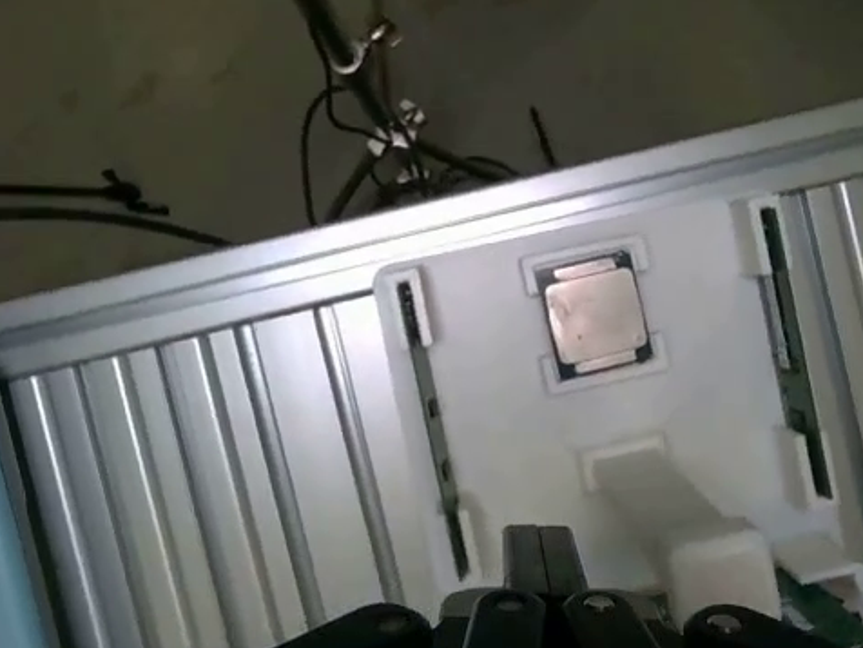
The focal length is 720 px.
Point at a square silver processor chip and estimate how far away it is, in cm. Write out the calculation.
Location: (599, 327)
Edges: (582, 262), (607, 368)
Size in pixels = √((607 − 582)² + (368 − 262)²) = 109 px
Actual size ≈ 5.0 cm
Depth = focal length × actual size ÷ size in pixels = 720 × 5.0 ÷ 109 = 33.0 cm
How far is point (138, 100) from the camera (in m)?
1.196
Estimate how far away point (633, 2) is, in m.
1.212
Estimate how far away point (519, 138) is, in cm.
119.1
